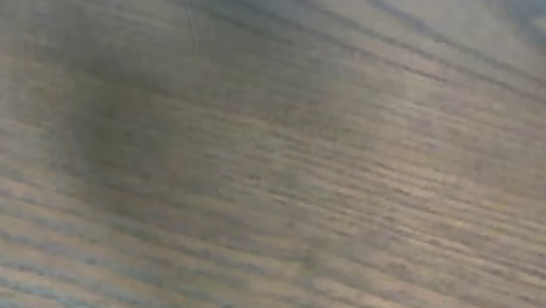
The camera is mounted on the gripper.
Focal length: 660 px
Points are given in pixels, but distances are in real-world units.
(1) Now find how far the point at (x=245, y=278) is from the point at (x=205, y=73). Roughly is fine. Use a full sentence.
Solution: The 3D distance between the point at (x=205, y=73) and the point at (x=245, y=278) comes to 11 centimeters.
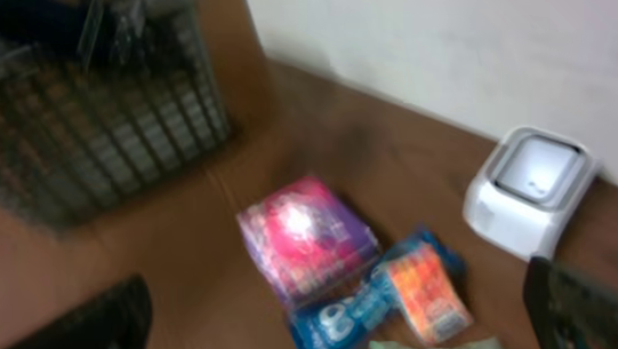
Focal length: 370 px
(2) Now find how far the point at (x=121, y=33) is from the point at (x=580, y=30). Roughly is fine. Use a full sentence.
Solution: The 3D distance between the point at (x=580, y=30) and the point at (x=121, y=33) comes to 45 centimeters.
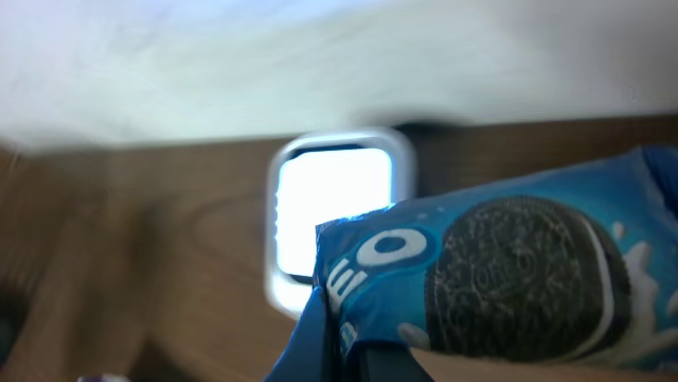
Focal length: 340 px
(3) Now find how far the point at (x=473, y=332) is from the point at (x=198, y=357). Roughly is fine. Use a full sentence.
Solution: The 3D distance between the point at (x=198, y=357) and the point at (x=473, y=332) comes to 29 centimeters.
